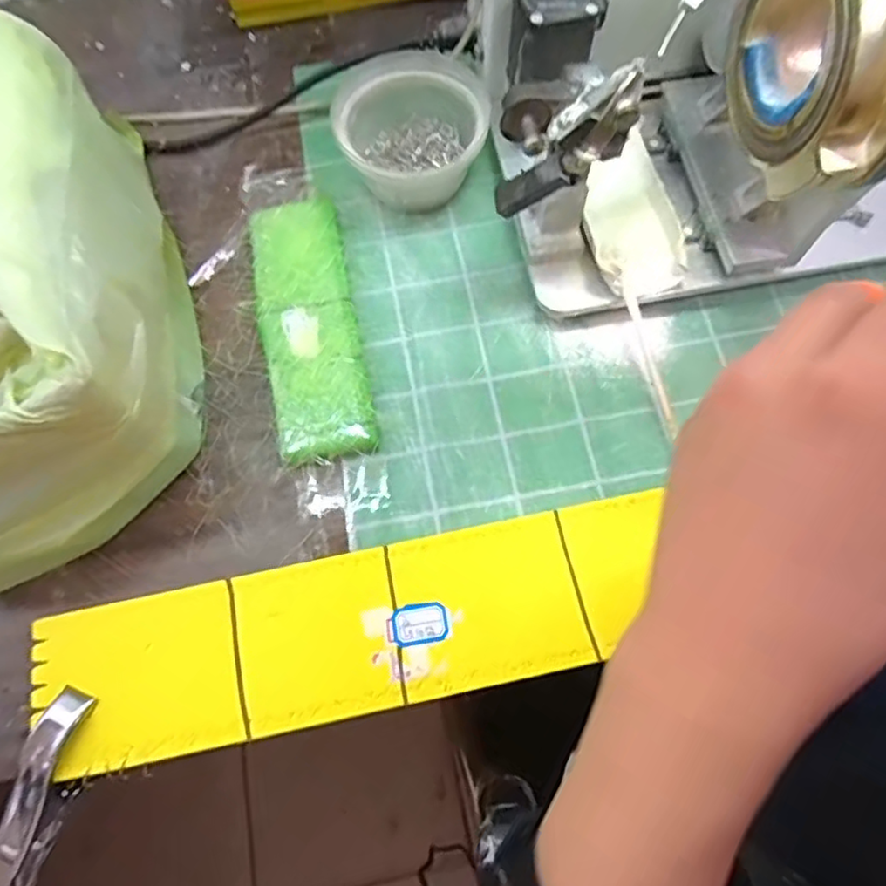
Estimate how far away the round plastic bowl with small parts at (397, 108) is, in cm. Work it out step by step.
Opposite edges: (411, 50), (412, 213)
Physical span ≈ 10.9 cm
Span in the image = √((412 − 411)² + (213 − 50)²) = 163 px
Focal length ≈ 630 px
Distance = focal length × physical span ÷ span in the image = 630 × 10.9 ÷ 163 = 42.1 cm
